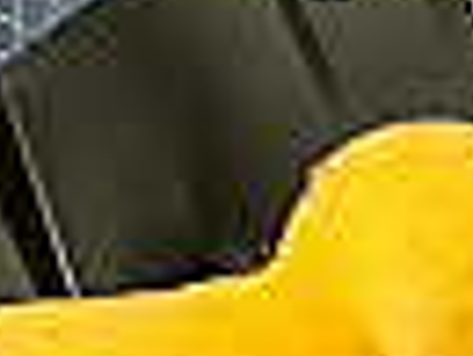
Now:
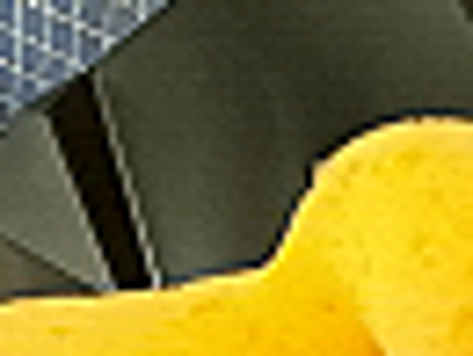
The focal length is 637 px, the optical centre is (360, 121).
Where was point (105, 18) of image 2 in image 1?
[16, 4]
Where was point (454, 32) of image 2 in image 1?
[296, 77]
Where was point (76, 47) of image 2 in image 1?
out of view
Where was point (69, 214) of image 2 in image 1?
out of view
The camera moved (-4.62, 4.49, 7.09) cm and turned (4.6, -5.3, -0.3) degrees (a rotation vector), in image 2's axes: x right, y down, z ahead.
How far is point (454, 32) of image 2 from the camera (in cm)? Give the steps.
Match in image 1: (296, 77)
Lens distortion: small
Corrected for the turn = (296, 77) rotated by (-4.6, 5.3, 0.3) degrees = (355, 128)
Parallax in x = 355 - 454 = -99 px
Pixels from centre = 355 - 360 = -5 px
Depth = (focal length * move right - pixels from centre * move ahead) / parallax = (637 * (-4.62) - (-5) * 7.09) / (-99) = (-2942.94 - (-35.45)) / (-99) = -2907.49 / (-99) = 29.4 cm
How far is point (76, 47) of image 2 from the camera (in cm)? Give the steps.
Match in image 1: out of view, so can't triangulate
Depth by eye ≈ 82.2 cm
